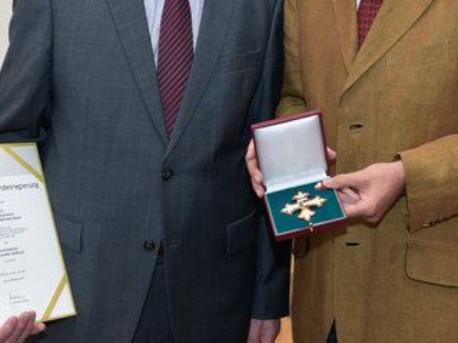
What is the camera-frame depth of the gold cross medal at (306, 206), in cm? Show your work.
Edge pixels: (280, 211), (326, 199)
Physical size across the line of sight ≈ 10.2 cm
Size in pixels = √((326 - 280)² + (211 - 199)²) = 48 px
Focal length ≈ 900 px
Depth = focal length × physical size / size in pixels = 900 × 10.2 / 48 = 191.2 cm
